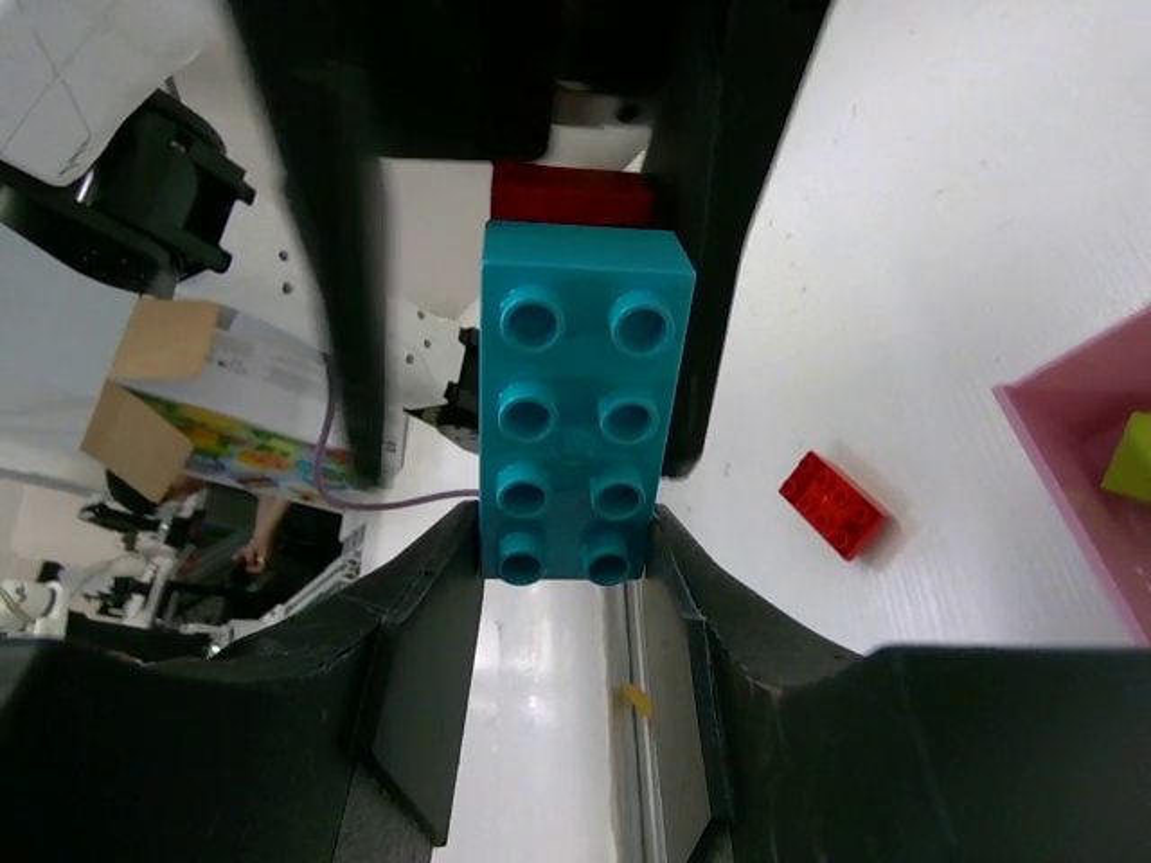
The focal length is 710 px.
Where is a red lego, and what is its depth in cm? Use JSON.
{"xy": [846, 516], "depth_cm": 37.4}
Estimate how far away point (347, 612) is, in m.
0.086
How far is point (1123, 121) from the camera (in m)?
0.342
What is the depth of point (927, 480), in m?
0.362
